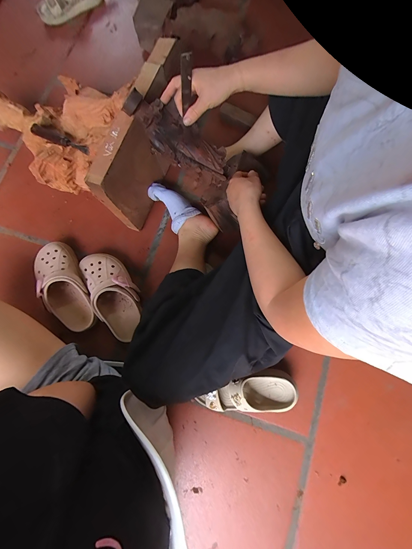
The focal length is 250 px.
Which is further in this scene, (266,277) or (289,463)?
(289,463)

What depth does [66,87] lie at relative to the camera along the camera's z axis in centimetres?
64.5

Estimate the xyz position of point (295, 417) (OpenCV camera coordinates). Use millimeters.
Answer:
(219, 348, 615)

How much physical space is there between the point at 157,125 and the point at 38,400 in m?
0.499

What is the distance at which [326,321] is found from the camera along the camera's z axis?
20.3 centimetres

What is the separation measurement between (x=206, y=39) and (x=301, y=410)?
3.606ft

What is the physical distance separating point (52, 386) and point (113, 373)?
0.158 m

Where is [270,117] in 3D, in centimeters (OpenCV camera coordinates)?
(16.1, -39.4, 59.8)

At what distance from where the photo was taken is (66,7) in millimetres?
799

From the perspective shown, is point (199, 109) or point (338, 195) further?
point (199, 109)

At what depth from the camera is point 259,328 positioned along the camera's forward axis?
406 millimetres

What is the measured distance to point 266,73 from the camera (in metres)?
0.416

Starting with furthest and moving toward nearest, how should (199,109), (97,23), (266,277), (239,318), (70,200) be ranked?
1. (97,23)
2. (70,200)
3. (199,109)
4. (239,318)
5. (266,277)

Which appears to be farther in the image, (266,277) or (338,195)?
(266,277)

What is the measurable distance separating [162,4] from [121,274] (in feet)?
2.700

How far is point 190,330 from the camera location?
0.385m

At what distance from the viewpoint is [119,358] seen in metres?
0.656

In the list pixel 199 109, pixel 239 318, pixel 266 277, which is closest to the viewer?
pixel 266 277

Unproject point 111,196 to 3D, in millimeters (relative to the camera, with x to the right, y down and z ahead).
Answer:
(-199, -167, 515)

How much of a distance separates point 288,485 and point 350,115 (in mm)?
738

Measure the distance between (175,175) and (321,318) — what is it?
0.653 m

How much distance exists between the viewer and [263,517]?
58.2cm

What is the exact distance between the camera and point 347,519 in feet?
1.890
